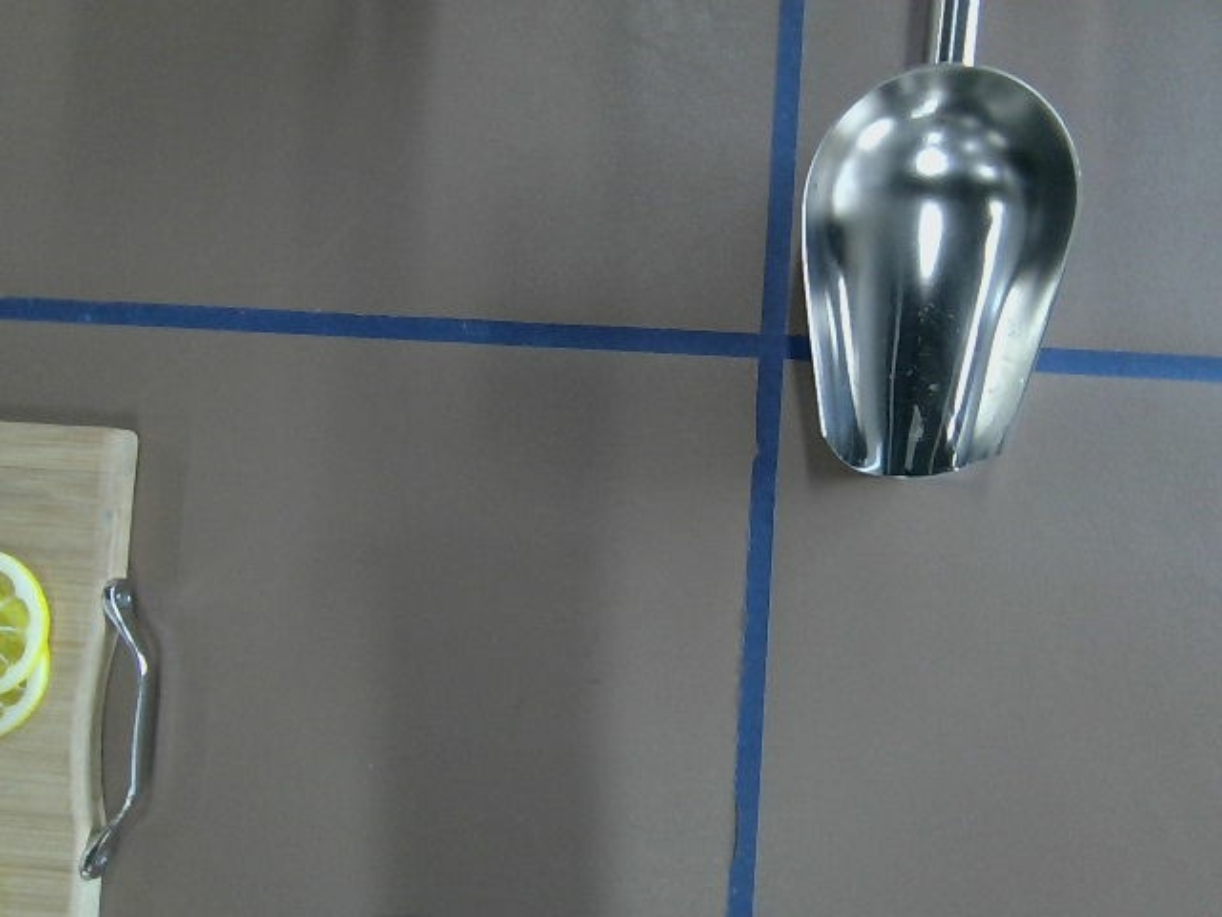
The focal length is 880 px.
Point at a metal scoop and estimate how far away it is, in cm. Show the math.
Location: (944, 180)
Endpoints: (804, 237), (1068, 237)
Size in the image = 1068 − 804 = 264 px
Physical size ≈ 9.1 cm
Distance = focal length × physical size / size in the image = 880 × 9.1 / 264 = 30.3 cm
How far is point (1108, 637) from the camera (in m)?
0.337
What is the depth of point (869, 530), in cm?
34.4
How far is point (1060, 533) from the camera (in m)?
0.340
